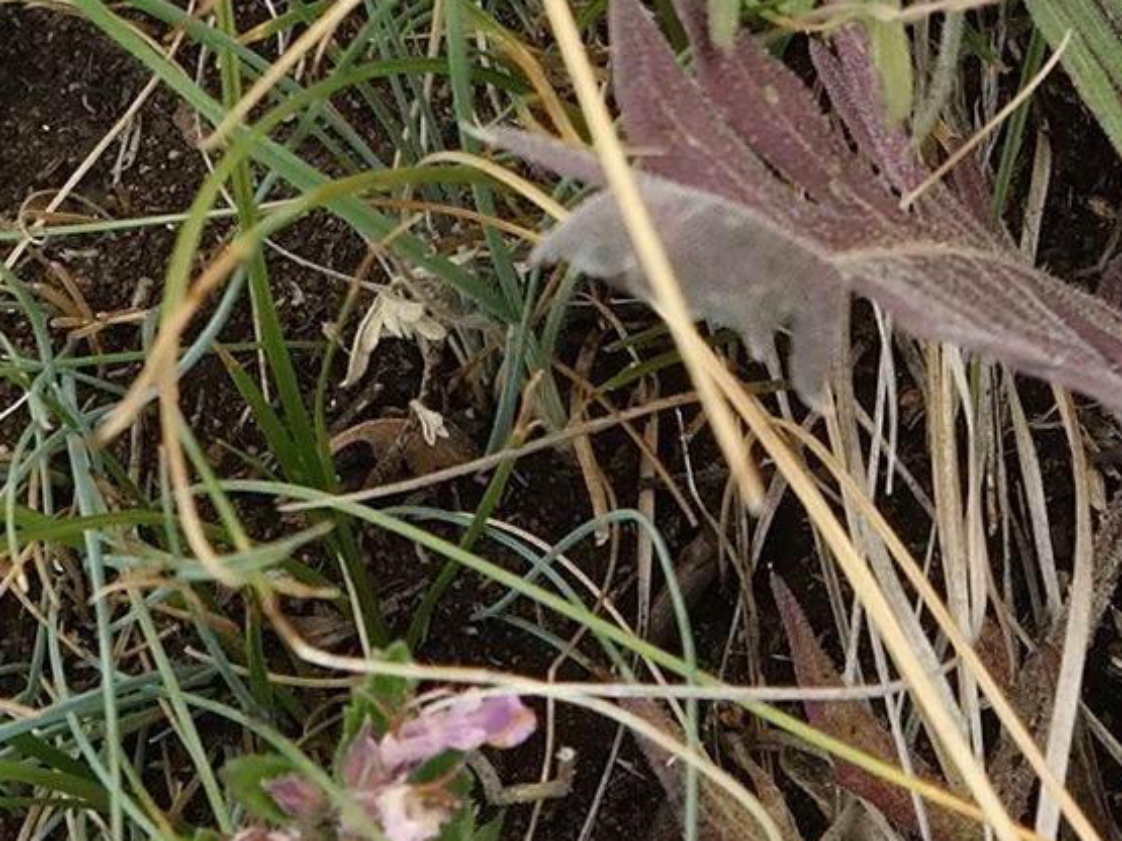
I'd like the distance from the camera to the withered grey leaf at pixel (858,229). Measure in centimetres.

~37.6 centimetres

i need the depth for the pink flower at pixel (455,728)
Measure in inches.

~15.2 inches

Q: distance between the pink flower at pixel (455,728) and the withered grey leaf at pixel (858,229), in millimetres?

~68 millimetres

